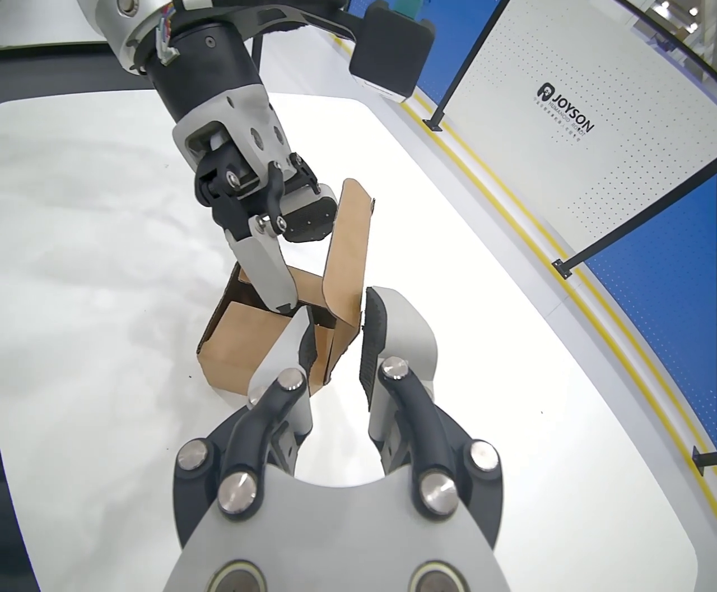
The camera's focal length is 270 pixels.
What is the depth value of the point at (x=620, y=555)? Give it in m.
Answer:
Relative to the camera, the point at (x=620, y=555) sits at a depth of 0.277m.
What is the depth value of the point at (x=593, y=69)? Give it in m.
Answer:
Relative to the camera, the point at (x=593, y=69) sits at a depth of 1.238m.
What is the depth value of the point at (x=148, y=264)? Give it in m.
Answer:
Relative to the camera, the point at (x=148, y=264) sits at a depth of 0.256m.
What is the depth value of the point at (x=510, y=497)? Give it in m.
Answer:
Relative to the camera, the point at (x=510, y=497) sits at a depth of 0.270m.
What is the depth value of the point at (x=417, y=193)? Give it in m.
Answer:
Relative to the camera, the point at (x=417, y=193) sits at a depth of 0.454m.
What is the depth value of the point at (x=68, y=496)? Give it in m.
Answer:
Relative to the camera, the point at (x=68, y=496) sits at a depth of 0.167m.
